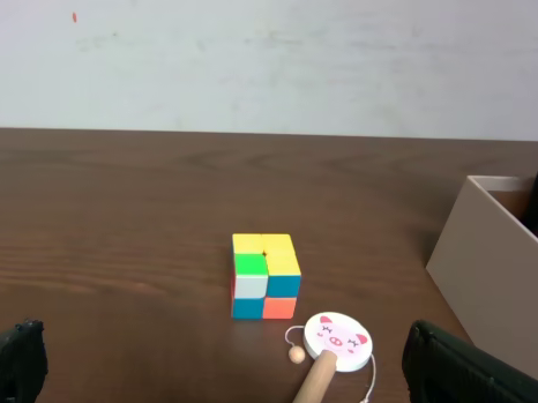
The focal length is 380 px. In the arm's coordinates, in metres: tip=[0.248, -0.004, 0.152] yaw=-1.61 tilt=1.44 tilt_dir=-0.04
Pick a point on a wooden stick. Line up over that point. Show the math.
Wooden stick: at (313, 388)
Where the gripper would land: below the picture
Offset right in the picture ≈ 0.067 m
Offset up in the picture ≈ 0.079 m
Picture right, in the arm's axes = (cos(yaw), sin(yaw)) = (cos(-1.61), sin(-1.61)) = (-0.039, -0.999)
Picture up, in the arm's axes = (-sin(yaw), cos(yaw)) = (0.999, -0.039)
Move = offset right × picture right + offset up × picture up = 0.067 × (-0.039, -0.999) + 0.079 × (0.999, -0.039) = (0.076, -0.070) m
Target = tip + move = (0.248, -0.004) + (0.076, -0.070) = (0.324, -0.074) m
Distance to move = √(0.076² + (-0.070)²) = 0.103 m
Already lined up (within 0.02 m)? 0.103 ≥ 0.02, so no
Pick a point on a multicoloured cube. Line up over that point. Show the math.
Multicoloured cube: at (267, 277)
Where the gripper would land: below the picture
Offset right in the picture ≈ 0.038 m
Offset up in the picture ≈ 0.145 m
Picture right, in the arm's axes = (cos(yaw), sin(yaw)) = (cos(-1.61), sin(-1.61)) = (-0.039, -0.999)
Picture up, in the arm's axes = (-sin(yaw), cos(yaw)) = (0.999, -0.039)
Move = offset right × picture right + offset up × picture up = 0.038 × (-0.039, -0.999) + 0.145 × (0.999, -0.039) = (0.143, -0.044) m
Target = tip + move = (0.248, -0.004) + (0.143, -0.044) = (0.391, -0.048) m
Distance to move = √(0.143² + (-0.044)²) = 0.150 m
Already lined up (within 0.02 m)? 0.150 ≥ 0.02, so no
